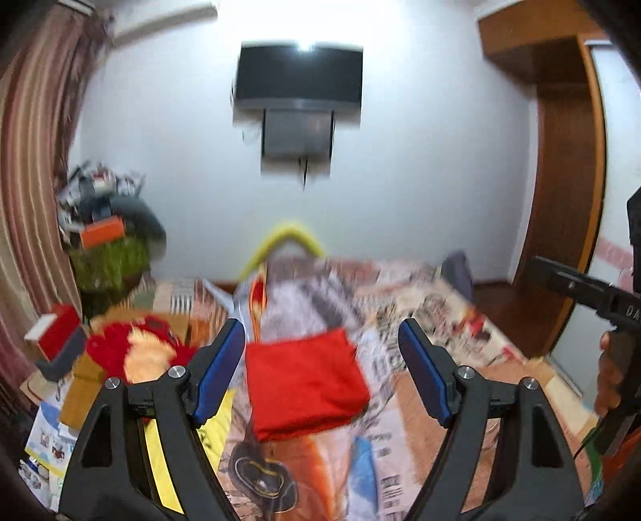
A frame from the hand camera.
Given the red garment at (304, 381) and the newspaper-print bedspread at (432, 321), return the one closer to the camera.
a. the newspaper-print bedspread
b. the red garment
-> b. the red garment
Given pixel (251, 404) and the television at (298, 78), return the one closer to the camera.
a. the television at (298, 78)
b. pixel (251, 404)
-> b. pixel (251, 404)
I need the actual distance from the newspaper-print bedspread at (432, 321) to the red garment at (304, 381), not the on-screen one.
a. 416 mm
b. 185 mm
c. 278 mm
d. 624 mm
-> a. 416 mm
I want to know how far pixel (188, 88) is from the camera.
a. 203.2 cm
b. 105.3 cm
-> b. 105.3 cm
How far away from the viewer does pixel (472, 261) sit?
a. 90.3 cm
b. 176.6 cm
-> b. 176.6 cm
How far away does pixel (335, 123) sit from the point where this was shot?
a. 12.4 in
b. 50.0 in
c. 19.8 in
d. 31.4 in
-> b. 50.0 in
